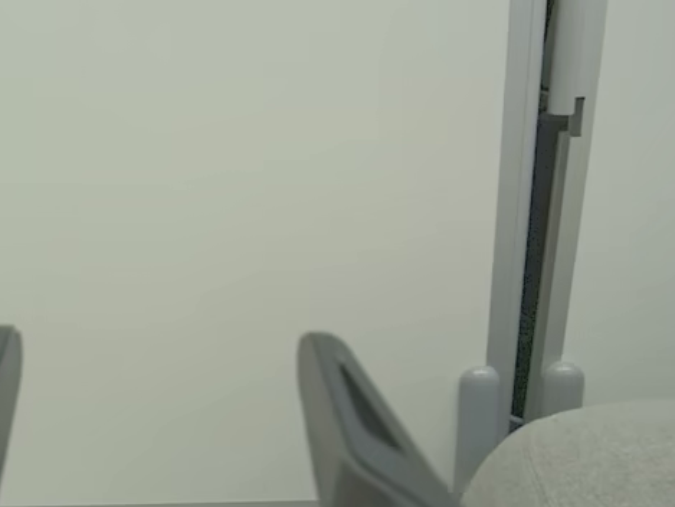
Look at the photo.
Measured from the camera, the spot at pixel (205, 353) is 73.4 centimeters away.
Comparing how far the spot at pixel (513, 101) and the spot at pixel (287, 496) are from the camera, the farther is the spot at pixel (287, 496).
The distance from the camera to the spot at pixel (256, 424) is 76.8 centimeters.
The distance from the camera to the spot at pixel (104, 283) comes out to 69.4 centimeters.
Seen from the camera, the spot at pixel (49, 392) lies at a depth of 72.5 centimeters.
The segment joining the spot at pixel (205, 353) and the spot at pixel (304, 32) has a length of 32.9 centimeters.
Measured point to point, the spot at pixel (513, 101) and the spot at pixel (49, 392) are 54.5 centimeters apart.
